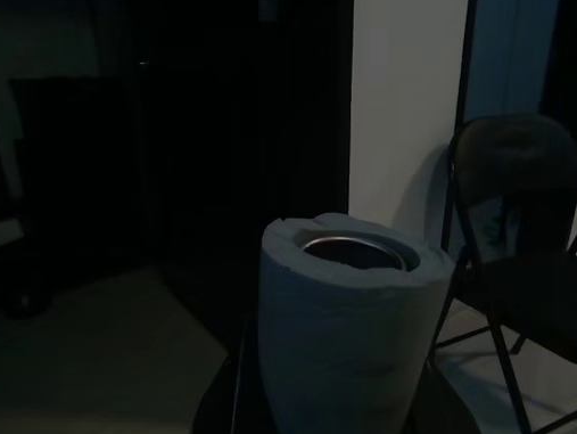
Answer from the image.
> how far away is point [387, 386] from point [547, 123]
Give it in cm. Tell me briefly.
Between point [547, 123] and point [387, 386], the distance is 117.3 cm.
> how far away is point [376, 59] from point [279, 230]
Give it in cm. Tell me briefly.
Between point [279, 230] and point [376, 59], the distance is 81.5 cm.
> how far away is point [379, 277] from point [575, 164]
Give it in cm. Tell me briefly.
Between point [575, 164] and point [379, 277], the distance is 119.7 cm.
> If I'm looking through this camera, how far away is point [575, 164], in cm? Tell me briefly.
Along the camera's viewing axis, point [575, 164] is 106.5 cm out.
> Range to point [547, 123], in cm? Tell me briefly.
The distance from the camera to point [547, 123] is 106.0 cm.
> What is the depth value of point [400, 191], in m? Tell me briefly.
From where the picture was taken, point [400, 191] is about 0.969 m away.
